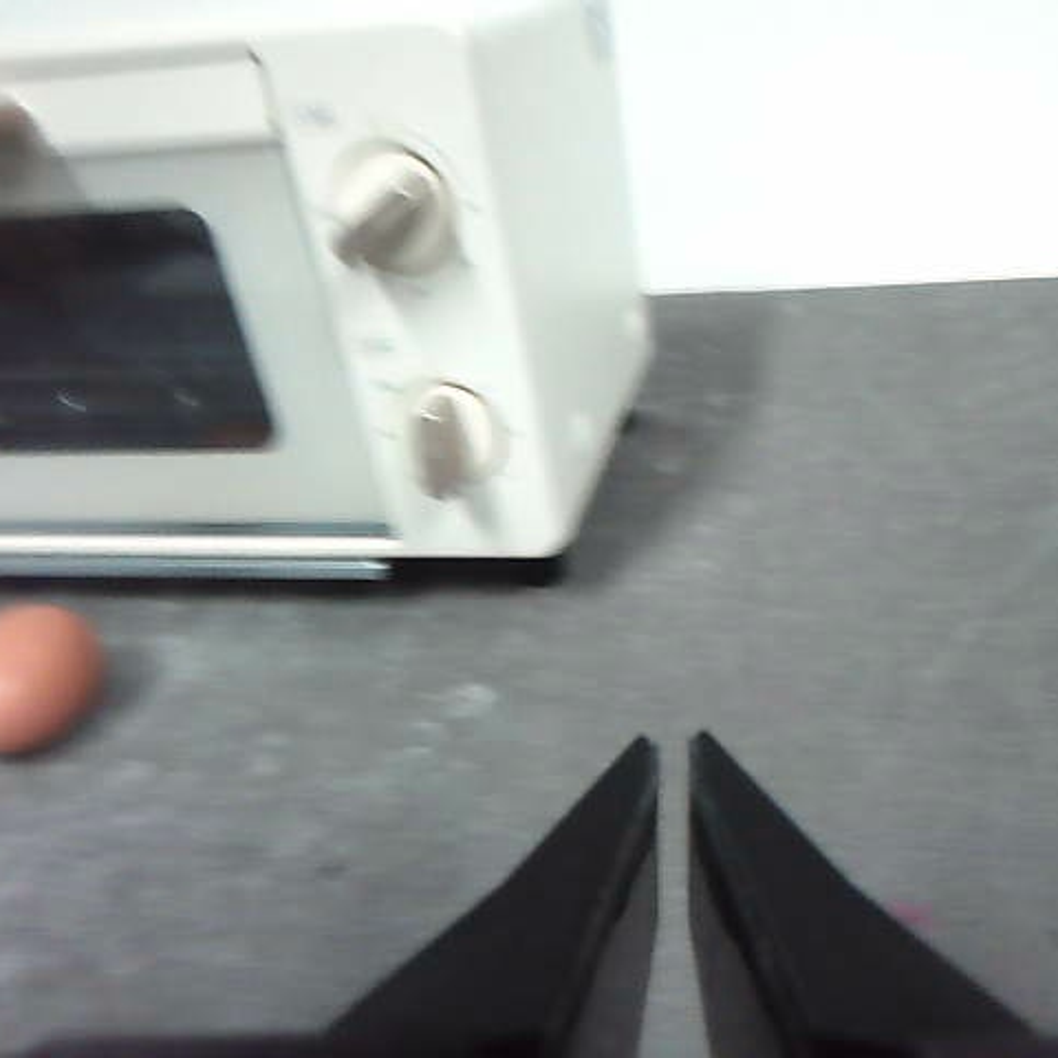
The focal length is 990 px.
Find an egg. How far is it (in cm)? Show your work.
Position in the image: (23, 682)
Edge pixels: (27, 602), (27, 754)
Size in pixels = 754 - 602 = 152 px
Real size ≈ 5.4 cm
Depth = focal length * real size / size in pixels = 990 * 5.4 / 152 = 35.2 cm
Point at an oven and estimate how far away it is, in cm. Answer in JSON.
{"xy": [300, 289], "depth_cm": 32.6}
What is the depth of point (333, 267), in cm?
31.7
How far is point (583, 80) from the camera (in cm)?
38.7
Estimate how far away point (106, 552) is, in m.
0.40
